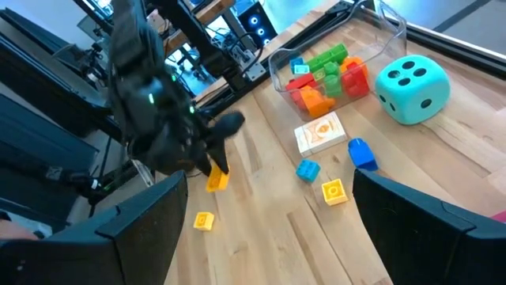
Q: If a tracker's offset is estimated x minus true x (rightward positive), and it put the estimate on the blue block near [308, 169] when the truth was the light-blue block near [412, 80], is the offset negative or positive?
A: Negative
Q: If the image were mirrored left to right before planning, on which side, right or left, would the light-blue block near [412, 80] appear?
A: Left
